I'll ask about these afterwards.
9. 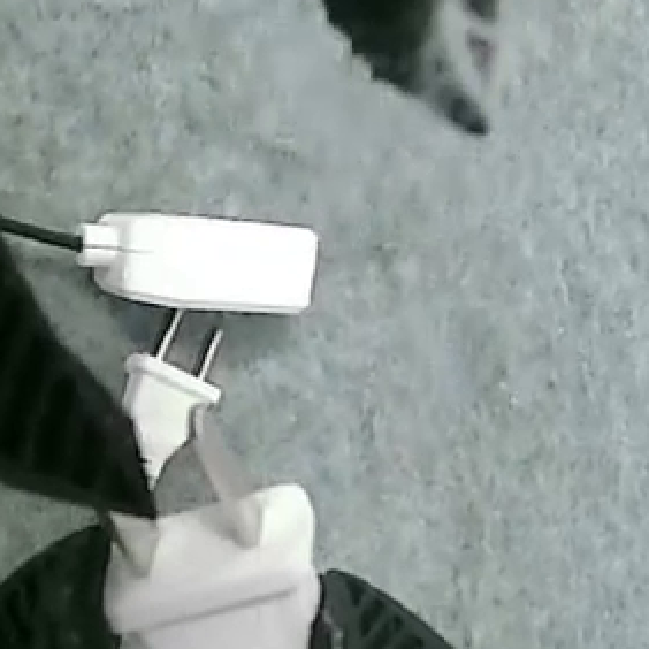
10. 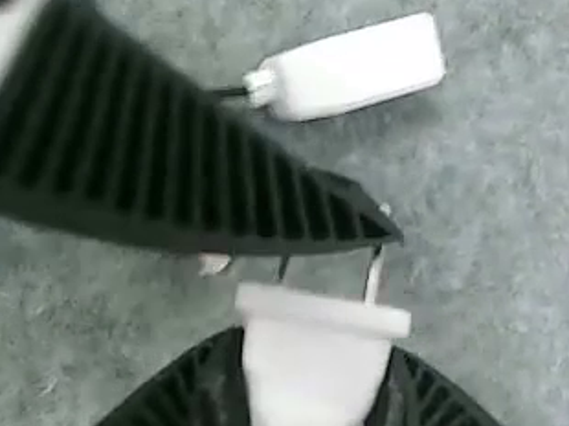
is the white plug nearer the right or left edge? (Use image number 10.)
Right.
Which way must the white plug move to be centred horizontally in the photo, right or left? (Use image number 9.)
Right.
